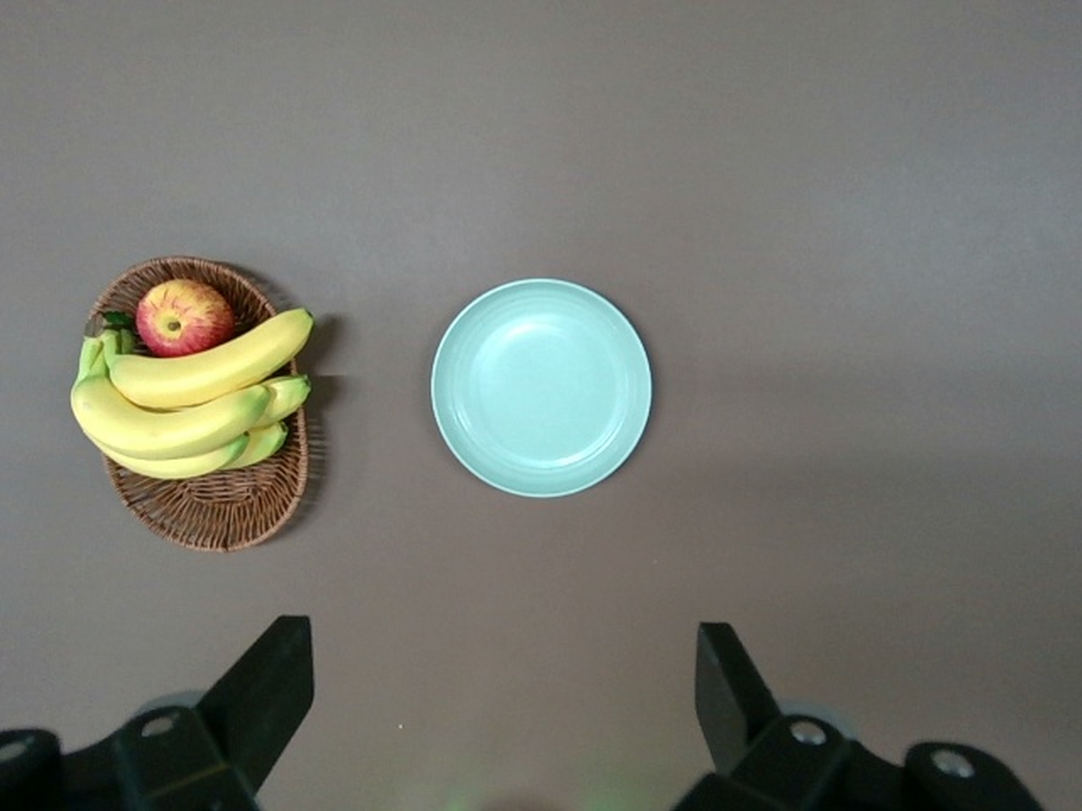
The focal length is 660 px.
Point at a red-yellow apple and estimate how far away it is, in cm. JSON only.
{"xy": [181, 316], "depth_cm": 55.1}
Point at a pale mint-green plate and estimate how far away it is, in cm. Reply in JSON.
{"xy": [543, 387], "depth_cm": 61.0}
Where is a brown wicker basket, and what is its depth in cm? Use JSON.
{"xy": [227, 511], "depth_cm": 64.6}
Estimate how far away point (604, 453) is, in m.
0.607
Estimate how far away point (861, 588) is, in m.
0.629
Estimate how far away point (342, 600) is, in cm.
66.8
